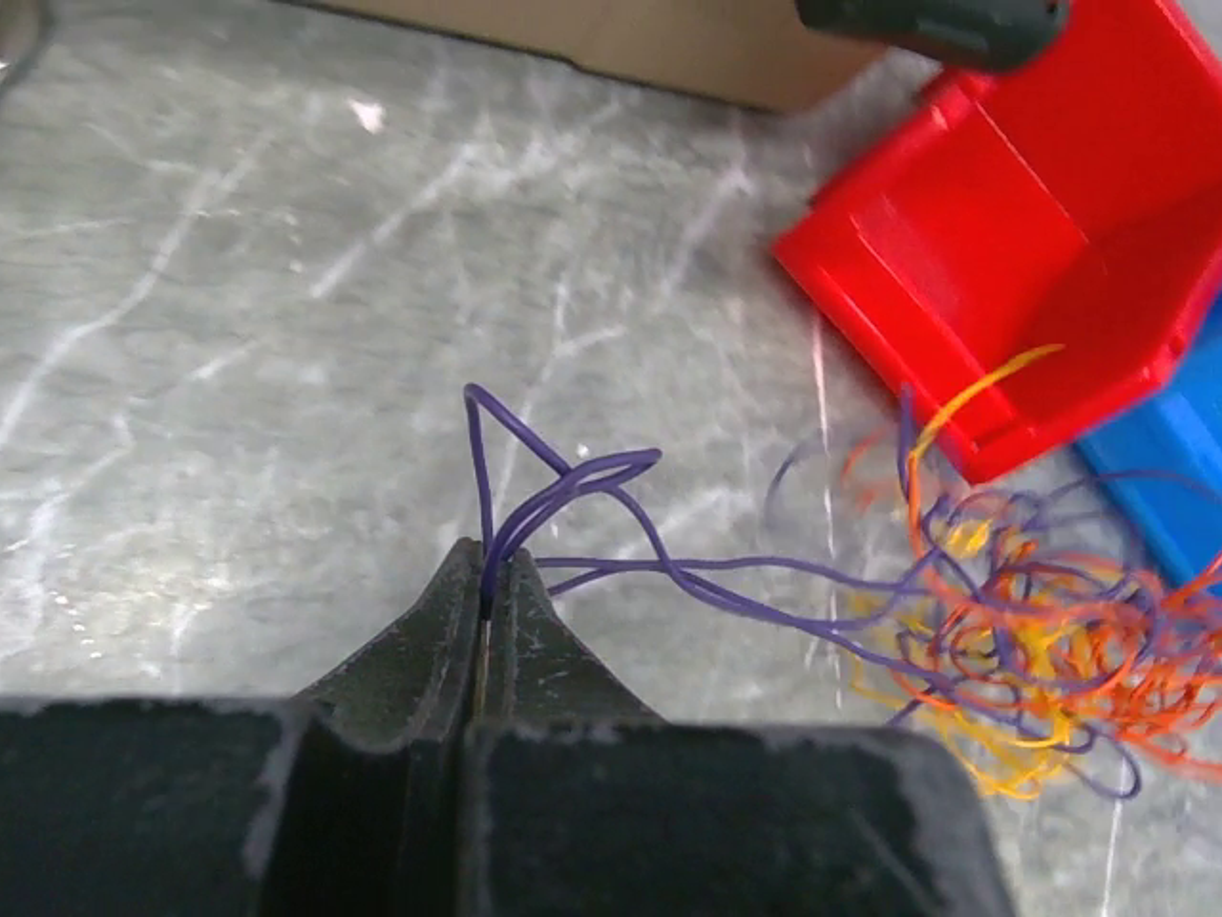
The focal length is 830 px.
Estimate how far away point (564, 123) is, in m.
0.306
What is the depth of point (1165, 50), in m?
0.317
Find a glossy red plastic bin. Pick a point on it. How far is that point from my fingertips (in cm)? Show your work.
Where the fingertips would meet: at (498, 560), depth ~ 14.9 cm
Glossy red plastic bin: at (1049, 214), depth ~ 38.1 cm
Forward = object depth - fingertip depth = 38.1 - 14.9 = 23.2 cm
Right of the fingertips ~ 24.7 cm
Down from the fingertips ~ -13.4 cm
Total distance = sqrt(forward**2 + right**2 + down**2) = sqrt(23.2**2 + 24.7**2 + (-13.4)**2) = 36.4 cm
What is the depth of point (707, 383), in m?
0.305
